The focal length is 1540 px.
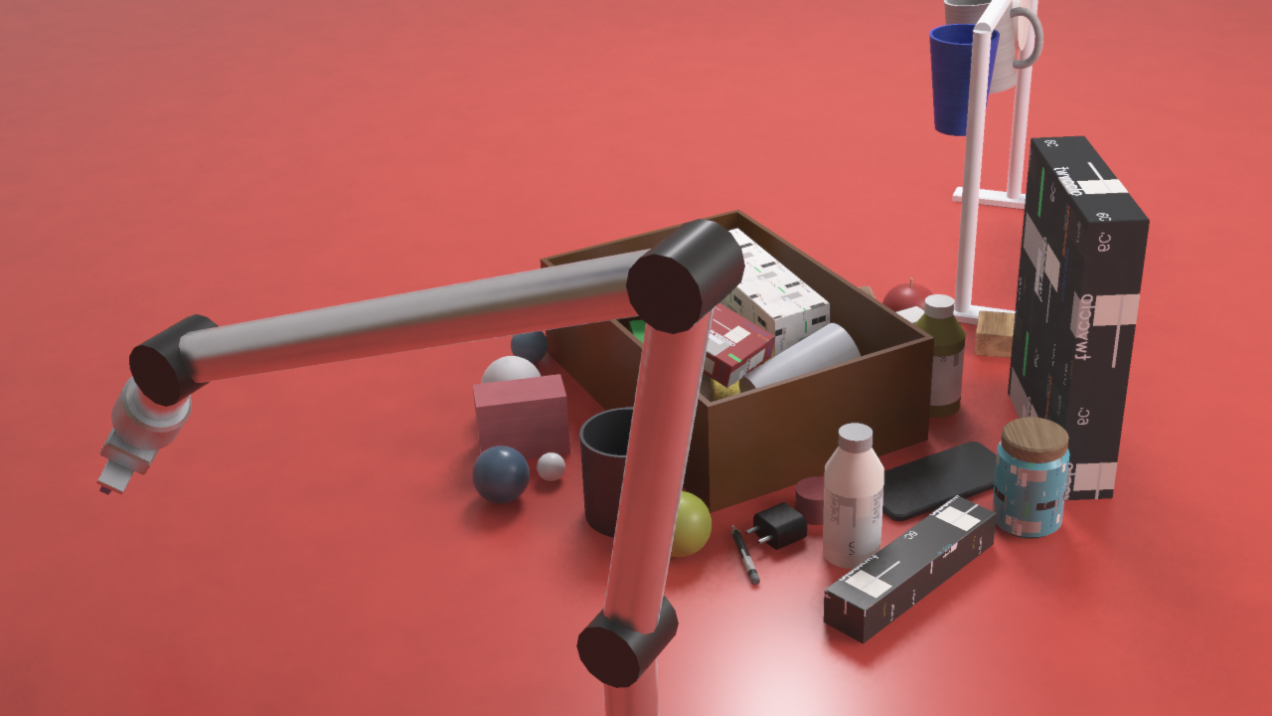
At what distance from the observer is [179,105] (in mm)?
2601

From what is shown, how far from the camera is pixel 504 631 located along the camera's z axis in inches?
52.90

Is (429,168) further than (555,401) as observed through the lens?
Yes

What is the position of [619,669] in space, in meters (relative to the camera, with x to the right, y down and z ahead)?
(-0.012, 0.223, 1.099)

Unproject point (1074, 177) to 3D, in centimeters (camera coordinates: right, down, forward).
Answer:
(40.9, -16.8, 143.1)

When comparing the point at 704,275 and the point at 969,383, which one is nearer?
the point at 704,275

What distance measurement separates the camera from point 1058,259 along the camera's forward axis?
1442 mm

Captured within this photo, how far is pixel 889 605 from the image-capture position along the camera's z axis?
1321 millimetres

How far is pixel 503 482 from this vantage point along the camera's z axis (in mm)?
1484

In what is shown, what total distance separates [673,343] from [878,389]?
2.014 feet

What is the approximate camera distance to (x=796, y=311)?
1602 mm

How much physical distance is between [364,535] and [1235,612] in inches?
31.35

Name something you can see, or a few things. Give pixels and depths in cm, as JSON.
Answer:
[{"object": "bottle", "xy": [944, 354], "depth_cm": 159.1}, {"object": "ball", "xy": [530, 346], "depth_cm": 173.9}]

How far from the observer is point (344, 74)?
8.914ft

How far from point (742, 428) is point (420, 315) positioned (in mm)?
499

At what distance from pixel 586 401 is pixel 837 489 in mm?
400

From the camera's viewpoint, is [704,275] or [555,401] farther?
[555,401]

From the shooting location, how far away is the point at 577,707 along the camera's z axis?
1255mm
